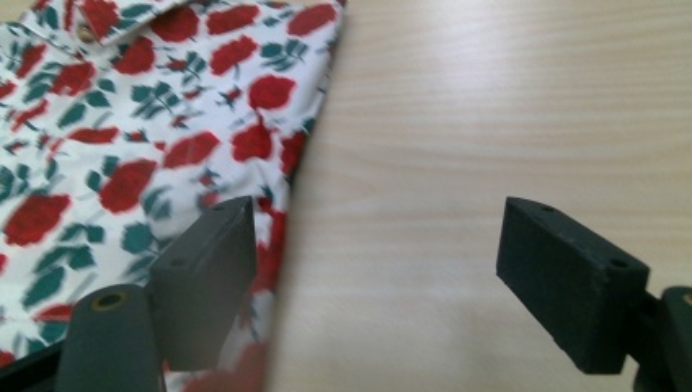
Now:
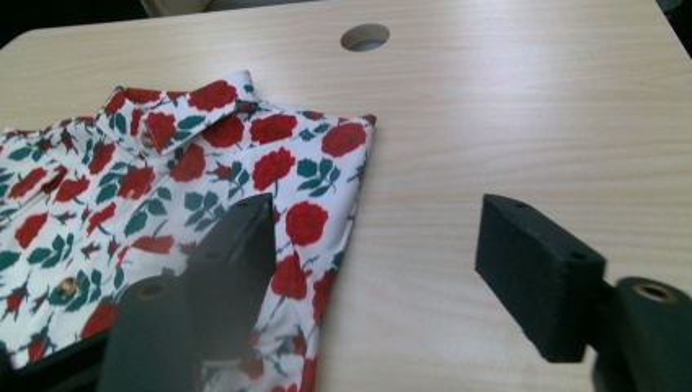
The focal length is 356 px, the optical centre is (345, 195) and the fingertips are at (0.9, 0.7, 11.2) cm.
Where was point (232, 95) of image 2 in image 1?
out of view
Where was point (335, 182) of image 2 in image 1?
[303, 56]
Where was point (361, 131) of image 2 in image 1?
[330, 10]
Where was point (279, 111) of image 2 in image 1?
[238, 3]
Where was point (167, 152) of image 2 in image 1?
[108, 42]
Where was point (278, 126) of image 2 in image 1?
[238, 16]
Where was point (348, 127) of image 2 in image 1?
[316, 8]
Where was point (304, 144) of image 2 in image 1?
[267, 30]
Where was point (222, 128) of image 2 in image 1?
[174, 21]
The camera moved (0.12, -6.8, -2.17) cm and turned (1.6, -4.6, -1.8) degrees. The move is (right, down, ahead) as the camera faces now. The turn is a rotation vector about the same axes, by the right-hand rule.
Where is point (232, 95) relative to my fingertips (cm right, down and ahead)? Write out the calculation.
In image 1: out of view, so can't triangulate
Depth ≈ 29.6 cm
Right of the camera = (x - centre x) * depth / focal length = (232 - 345) * 29.6 / 356 = -9.4 cm
Down from the camera = (y - centre y) * depth / focal length = (95 - 195) * 29.6 / 356 = -8.3 cm
From the fingertips = (right, down, depth) - fingertips = (-9.4, -8.3, 29.6) - (0.9, 0.7, 11.2) = (-10.3, -9.0, 18.4) cm
Between the fingers? no
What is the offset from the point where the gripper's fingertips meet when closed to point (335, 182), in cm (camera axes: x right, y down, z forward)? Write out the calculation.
In image 1: (303, 56)
Lens distortion: small
With the camera's turn undone = (303, 56) rotated by (-1.6, 4.6, 1.8) degrees = (336, 67)
Parallax in y = 67 - 182 = -115 px
Pixels from centre = 67 - 195 = -128 px
Depth = (focal length * move down - pixels from centre * move ahead) / parallax = (356 * (-6.8) - (-128) * (-2.17)) / (-115) = (-2420.8 - 277.76) / (-115) = -2698.56 / (-115) = 23.5 cm
Right of the camera = (x - centre x) * depth / focal length = (335 - 345) * 23.5 / 356 = -0.7 cm
Down from the camera = (y - centre y) * depth / focal length = (182 - 195) * 23.5 / 356 = -0.9 cm
From the fingertips = (right, down, depth) - fingertips = (-0.7, -0.9, 23.5) - (0.9, 0.7, 11.2) = (-1.6, -1.6, 12.3) cm
Between the fingers? no
